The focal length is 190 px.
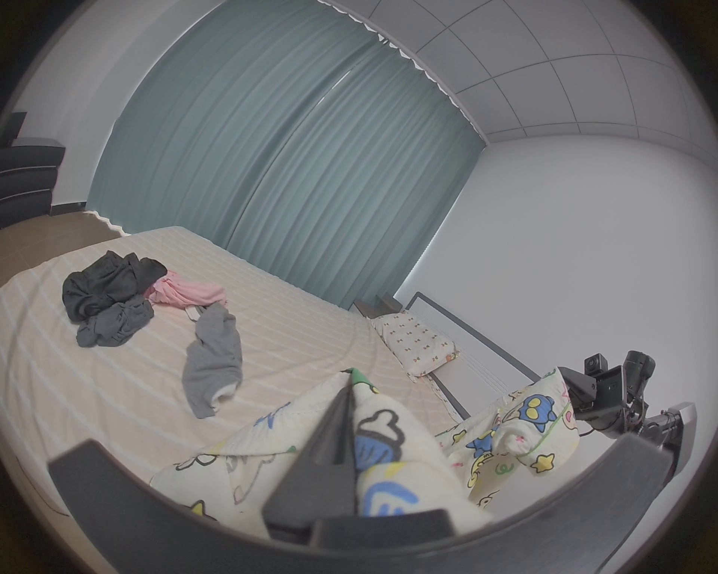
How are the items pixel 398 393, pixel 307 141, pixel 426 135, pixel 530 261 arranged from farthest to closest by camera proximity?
pixel 426 135 → pixel 307 141 → pixel 530 261 → pixel 398 393

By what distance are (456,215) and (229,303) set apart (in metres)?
2.067

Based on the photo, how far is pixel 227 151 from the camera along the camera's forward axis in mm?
1124

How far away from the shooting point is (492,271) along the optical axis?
1243 mm

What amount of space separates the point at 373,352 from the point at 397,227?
4.064 ft

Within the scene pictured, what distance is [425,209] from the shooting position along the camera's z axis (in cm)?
183.0

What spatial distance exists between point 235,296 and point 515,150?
2.672m

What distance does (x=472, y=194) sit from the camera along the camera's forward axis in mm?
1716

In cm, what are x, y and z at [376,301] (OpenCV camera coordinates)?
(20.0, 15.8, 205.1)

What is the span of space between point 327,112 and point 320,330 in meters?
1.674

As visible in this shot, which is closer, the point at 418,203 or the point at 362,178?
the point at 362,178

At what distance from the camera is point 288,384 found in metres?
0.532

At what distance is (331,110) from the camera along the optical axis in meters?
1.239

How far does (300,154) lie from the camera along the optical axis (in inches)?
52.13

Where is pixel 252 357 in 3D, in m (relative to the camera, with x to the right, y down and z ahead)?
(-0.332, 0.225, 0.544)

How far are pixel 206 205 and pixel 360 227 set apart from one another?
1.317 m

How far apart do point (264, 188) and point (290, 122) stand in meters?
0.573

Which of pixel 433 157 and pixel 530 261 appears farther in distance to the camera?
pixel 433 157

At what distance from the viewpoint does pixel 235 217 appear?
132.2cm

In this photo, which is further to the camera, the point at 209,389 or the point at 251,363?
the point at 251,363

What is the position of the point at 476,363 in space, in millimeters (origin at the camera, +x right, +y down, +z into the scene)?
(739, 476, 1040)

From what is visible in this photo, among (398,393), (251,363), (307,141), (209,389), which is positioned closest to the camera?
(209,389)

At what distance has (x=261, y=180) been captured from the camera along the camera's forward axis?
1298 millimetres
